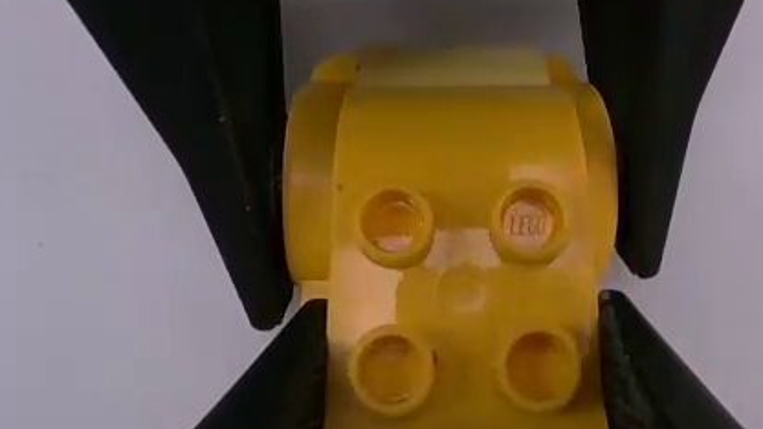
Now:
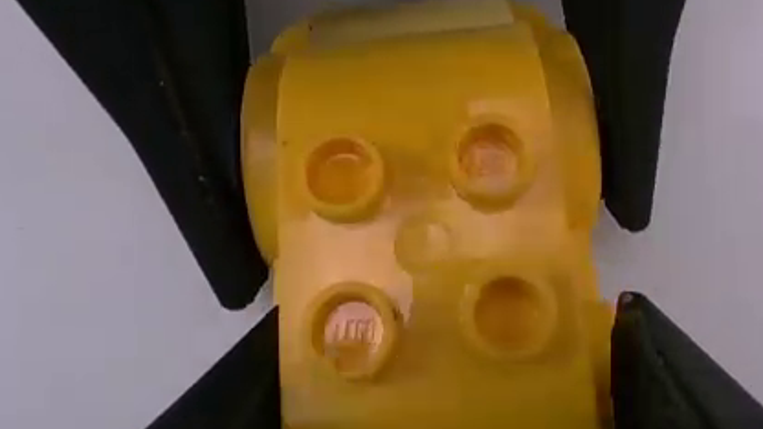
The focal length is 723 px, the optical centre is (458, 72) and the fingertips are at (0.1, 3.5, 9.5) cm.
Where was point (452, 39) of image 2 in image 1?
[494, 103]
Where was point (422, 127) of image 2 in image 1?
[469, 185]
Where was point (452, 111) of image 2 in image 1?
[497, 172]
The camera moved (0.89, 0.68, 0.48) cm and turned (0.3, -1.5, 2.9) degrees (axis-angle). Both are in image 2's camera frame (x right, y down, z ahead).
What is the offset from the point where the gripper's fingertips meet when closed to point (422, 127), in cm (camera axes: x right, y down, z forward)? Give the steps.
Same point in image 1: (469, 185)
Lens distortion: small
Without the rotation = (469, 185) rotated by (-0.3, 1.5, -2.9) degrees = (494, 188)
Disparity in x = 494 - 422 = 72 px
Pixels from centre = 494 - 458 = 36 px
Depth = (focal length * move right - pixels from centre * move ahead) / disparity = (723 * 0.89 - 36 * 0.48) / 72 = (643.47 - 17.28) / 72 = 626.19 / 72 = 8.7 cm
Right of the camera = (x - centre x) * depth / focal length = (422 - 458) * 8.7 / 723 = -0.4 cm
Down from the camera = (y - centre y) * depth / focal length = (127 - 72) * 8.7 / 723 = 0.7 cm
Offset = (right, down, depth) - fingertips = (-0.4, 0.7, 8.7) - (0.1, 3.5, 9.5) = (-0.5, -2.8, -0.8) cm
Would closing now pinch that exact spot? no
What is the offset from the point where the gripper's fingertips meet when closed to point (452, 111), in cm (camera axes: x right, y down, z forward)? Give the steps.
Same point in image 1: (497, 172)
Lens distortion: small
Without the rotation = (497, 172) rotated by (-0.3, 1.5, -2.9) degrees = (521, 173)
Disparity in x = 521 - 452 = 69 px
Pixels from centre = 521 - 458 = 63 px
Depth = (focal length * move right - pixels from centre * move ahead) / disparity = (723 * 0.89 - 63 * 0.48) / 69 = (643.47 - 30.24) / 69 = 613.23 / 69 = 8.9 cm
Right of the camera = (x - centre x) * depth / focal length = (452 - 458) * 8.9 / 723 = -0.1 cm
Down from the camera = (y - centre y) * depth / focal length = (111 - 72) * 8.9 / 723 = 0.5 cm
Offset = (right, down, depth) - fingertips = (-0.1, 0.5, 8.9) - (0.1, 3.5, 9.5) = (-0.2, -3.0, -0.6) cm
Would closing now pinch that exact spot? no
